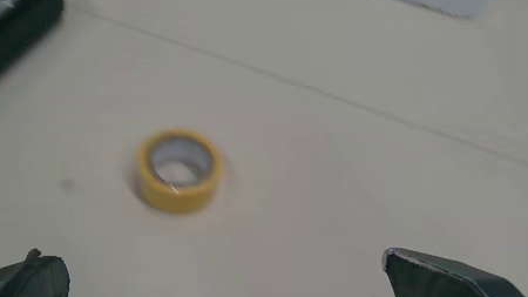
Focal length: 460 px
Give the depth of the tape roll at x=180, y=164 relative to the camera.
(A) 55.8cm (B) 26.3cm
(B)
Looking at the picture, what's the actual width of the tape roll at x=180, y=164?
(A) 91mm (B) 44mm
(B)
